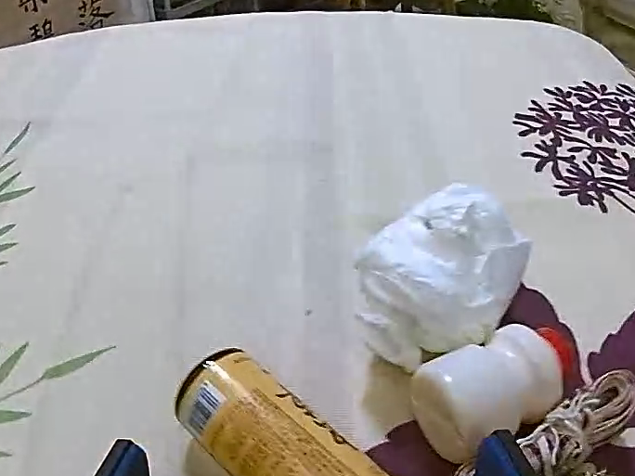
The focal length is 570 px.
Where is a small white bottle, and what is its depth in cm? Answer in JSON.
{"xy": [507, 382], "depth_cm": 12.3}
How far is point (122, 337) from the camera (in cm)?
16.1
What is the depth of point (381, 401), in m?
0.147
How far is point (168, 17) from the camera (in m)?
1.123
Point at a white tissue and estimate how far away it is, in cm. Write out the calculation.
Pixel: (440, 277)
Edges: (365, 334), (512, 227)
Apparent size = √((512 − 365)² + (334 − 227)²) = 182 px
Physical size ≈ 4.7 cm
Depth = focal length × physical size / apparent size = 570 × 4.7 / 182 = 14.7 cm
